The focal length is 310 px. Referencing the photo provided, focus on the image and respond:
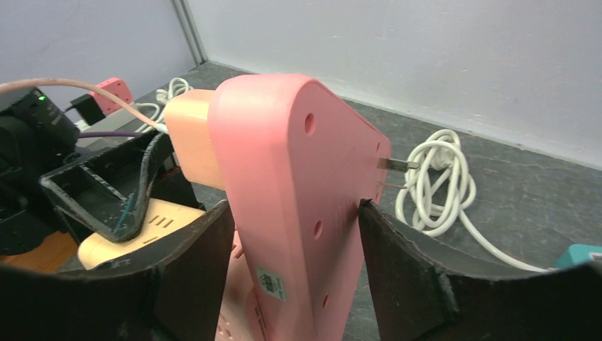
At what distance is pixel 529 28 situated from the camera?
36.4 centimetres

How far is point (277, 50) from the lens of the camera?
662 mm

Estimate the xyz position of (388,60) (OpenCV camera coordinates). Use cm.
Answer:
(14.8, -18.5, 50.8)

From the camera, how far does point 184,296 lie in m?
0.09

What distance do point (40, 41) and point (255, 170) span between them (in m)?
0.77

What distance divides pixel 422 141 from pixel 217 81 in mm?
491

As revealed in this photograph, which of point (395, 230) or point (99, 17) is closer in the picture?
point (395, 230)

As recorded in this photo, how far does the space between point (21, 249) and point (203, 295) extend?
299mm

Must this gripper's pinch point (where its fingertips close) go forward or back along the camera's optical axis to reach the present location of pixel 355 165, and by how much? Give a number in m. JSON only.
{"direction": "back", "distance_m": 0.018}

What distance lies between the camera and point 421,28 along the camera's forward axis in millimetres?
446

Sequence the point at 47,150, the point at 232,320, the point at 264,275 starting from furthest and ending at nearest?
the point at 47,150
the point at 232,320
the point at 264,275

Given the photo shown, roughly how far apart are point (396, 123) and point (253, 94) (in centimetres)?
45.2

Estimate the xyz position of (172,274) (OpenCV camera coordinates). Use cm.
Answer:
(-3.2, 2.6, 7.7)

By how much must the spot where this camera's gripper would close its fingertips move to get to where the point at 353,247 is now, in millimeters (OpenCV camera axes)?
(28, 21, 1)

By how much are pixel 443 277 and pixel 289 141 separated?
49mm

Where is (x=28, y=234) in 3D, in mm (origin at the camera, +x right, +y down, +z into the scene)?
(-252, 58, 283)

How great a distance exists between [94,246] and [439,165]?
361 mm

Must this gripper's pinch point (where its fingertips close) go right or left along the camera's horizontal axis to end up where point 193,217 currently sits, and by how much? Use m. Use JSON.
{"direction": "left", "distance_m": 0.062}

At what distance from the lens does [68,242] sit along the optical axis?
0.39m

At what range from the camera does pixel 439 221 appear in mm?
316

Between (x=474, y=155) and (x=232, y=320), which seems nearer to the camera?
(x=232, y=320)

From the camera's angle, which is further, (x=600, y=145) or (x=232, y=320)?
(x=600, y=145)

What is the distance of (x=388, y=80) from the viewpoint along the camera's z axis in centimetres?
53.0

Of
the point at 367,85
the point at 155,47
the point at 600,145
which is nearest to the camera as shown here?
the point at 600,145

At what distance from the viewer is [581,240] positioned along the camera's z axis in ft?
1.02

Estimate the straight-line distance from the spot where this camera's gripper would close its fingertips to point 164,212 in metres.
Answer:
0.09

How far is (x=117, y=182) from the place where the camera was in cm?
21.4
